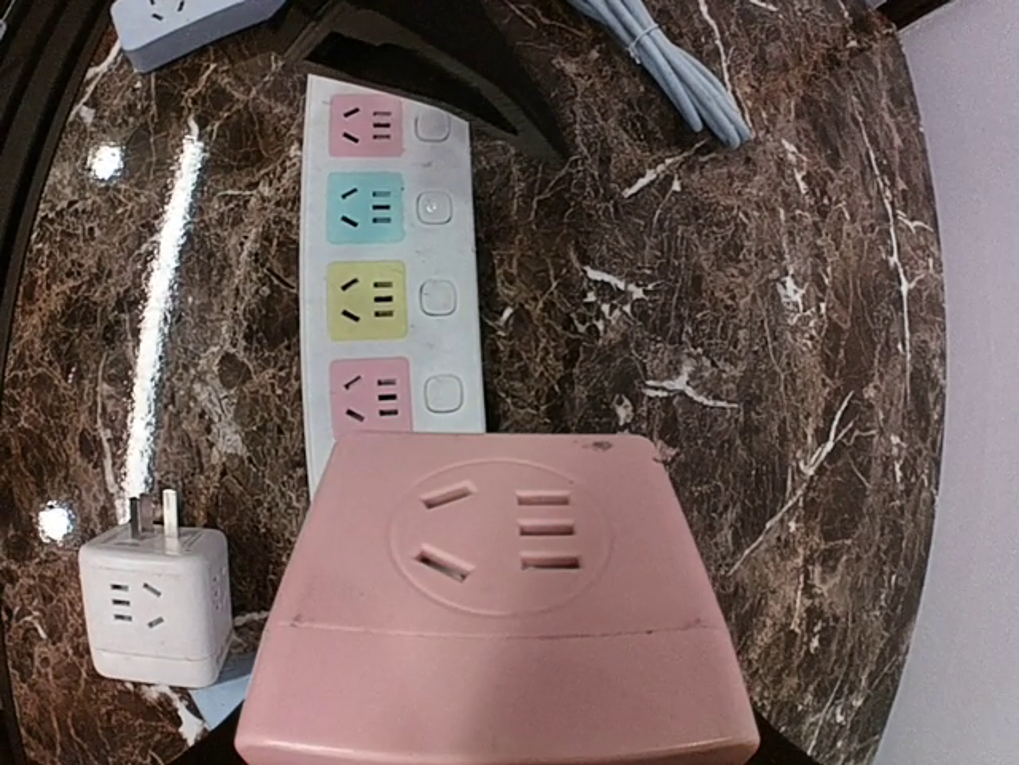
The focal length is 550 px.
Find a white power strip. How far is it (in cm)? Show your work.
Pixel: (390, 322)
Opposite edges: (301, 284), (477, 275)
Size in the image = sqrt((477 - 301)**2 + (284 - 275)**2) = 176 px
Physical size ~ 7.7 cm
Depth = focal length * physical size / size in the image = 550 * 7.7 / 176 = 24.1 cm
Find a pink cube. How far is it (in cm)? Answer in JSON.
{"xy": [497, 598], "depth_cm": 6.6}
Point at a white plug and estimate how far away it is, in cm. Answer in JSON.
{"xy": [153, 580], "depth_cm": 17.0}
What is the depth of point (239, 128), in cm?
23.7
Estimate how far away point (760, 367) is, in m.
0.322
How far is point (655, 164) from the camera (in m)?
0.306
